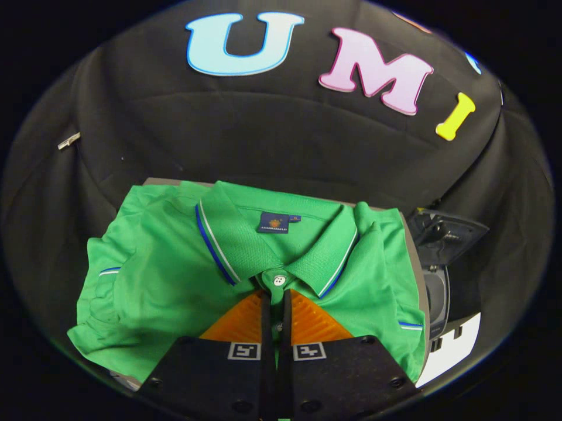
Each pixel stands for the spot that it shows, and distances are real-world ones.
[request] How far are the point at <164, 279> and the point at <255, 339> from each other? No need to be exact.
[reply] Straight line: 5 inches.
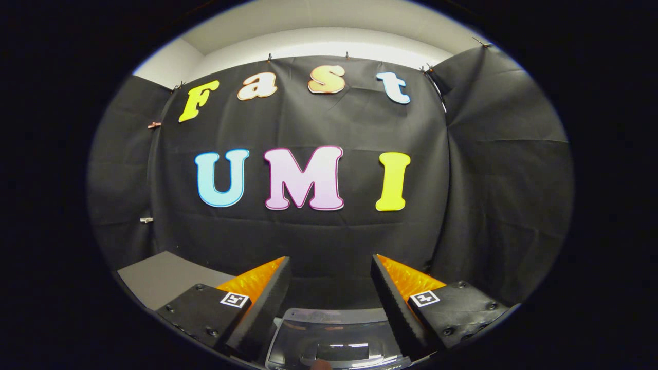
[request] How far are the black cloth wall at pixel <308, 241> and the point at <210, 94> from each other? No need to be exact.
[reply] Straight line: 44 inches.
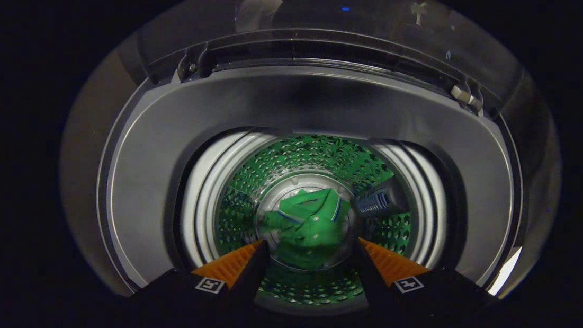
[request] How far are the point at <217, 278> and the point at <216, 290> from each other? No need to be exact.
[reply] Straight line: 1 inch.
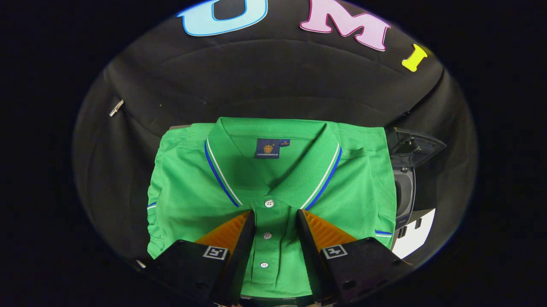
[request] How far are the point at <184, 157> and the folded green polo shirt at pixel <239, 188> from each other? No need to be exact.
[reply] Straight line: 4 inches.
